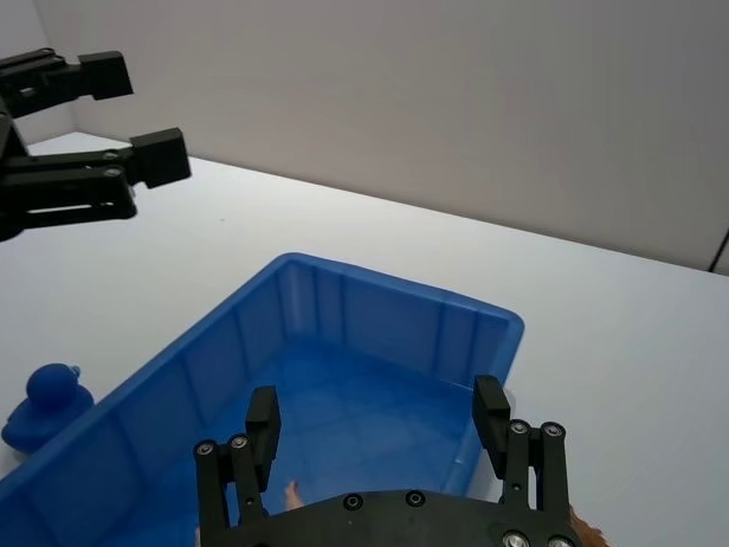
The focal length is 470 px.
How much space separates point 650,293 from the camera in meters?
0.425

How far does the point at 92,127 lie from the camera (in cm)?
80.5

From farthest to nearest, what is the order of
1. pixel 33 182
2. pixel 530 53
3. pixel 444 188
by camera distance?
pixel 444 188 > pixel 530 53 > pixel 33 182

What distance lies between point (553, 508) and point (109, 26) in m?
0.801

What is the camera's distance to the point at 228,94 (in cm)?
62.9

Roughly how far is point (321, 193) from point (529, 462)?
497 millimetres

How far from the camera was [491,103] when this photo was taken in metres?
0.482

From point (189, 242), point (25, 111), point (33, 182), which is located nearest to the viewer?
point (33, 182)

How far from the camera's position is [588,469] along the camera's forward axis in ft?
0.926

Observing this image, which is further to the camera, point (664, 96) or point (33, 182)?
point (664, 96)

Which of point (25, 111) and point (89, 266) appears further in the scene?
point (89, 266)

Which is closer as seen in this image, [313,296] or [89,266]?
[313,296]

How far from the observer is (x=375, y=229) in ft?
1.729

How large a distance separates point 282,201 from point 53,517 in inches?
16.70

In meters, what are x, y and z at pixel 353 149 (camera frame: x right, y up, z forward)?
(-0.014, 0.155, 0.586)

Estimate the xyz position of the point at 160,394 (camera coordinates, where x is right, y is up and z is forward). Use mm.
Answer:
(-113, -67, 257)

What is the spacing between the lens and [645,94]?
16.34 inches

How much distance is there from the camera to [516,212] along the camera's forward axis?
529 millimetres

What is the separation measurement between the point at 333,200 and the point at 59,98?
0.392 metres

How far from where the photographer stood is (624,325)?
0.390 m

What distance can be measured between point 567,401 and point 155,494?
27.1 centimetres

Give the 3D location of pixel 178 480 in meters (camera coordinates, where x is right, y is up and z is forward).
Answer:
(-0.110, -0.122, 0.272)

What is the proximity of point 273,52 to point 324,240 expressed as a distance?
0.251m
